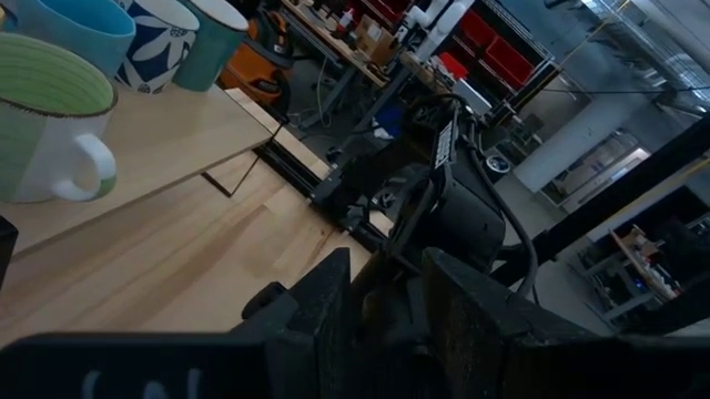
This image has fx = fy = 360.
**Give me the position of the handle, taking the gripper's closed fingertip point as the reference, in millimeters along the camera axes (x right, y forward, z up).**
(-193, 139, 57)

